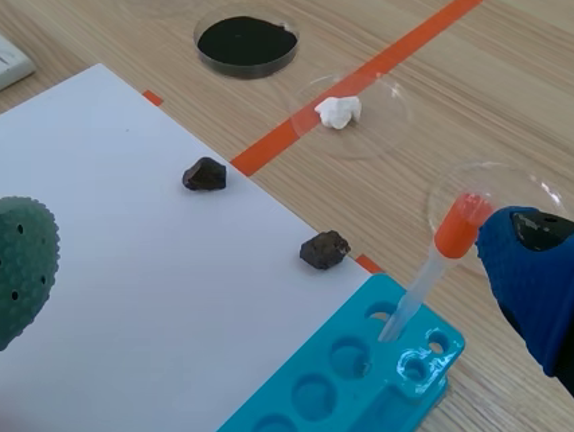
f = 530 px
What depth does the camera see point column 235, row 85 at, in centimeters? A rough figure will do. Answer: 43
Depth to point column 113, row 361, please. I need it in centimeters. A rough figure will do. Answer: 29
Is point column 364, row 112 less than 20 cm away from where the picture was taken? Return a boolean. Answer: false
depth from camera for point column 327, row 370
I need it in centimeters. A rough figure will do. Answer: 27
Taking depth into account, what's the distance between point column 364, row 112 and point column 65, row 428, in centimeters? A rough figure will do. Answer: 29
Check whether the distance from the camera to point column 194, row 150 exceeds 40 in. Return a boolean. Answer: false
